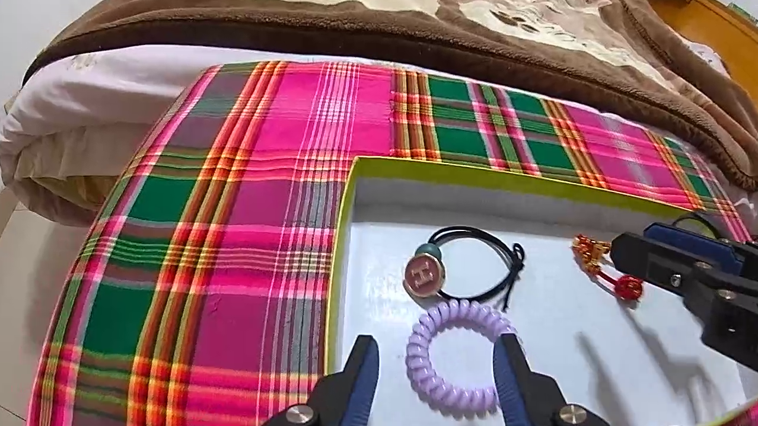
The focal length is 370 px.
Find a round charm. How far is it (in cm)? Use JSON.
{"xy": [424, 274], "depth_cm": 17.0}
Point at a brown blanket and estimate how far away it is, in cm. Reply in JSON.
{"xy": [586, 39], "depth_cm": 84.1}
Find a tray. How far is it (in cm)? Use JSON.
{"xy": [639, 365], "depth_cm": 17.7}
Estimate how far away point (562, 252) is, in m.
0.213
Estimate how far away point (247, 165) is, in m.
0.201
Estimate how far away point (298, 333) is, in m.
0.150
